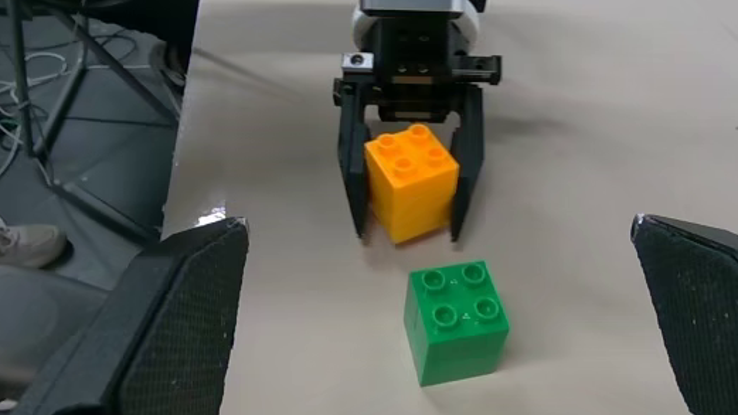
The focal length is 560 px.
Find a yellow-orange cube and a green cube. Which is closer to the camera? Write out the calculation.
Yellow-orange cube: at (412, 170), depth ~ 24.2 cm
Green cube: at (456, 322), depth ~ 19.6 cm
Comparison: 19.6 < 24.2
Answer: green cube
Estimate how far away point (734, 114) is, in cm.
33.9
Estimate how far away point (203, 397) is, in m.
0.077
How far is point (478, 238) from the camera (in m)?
0.267
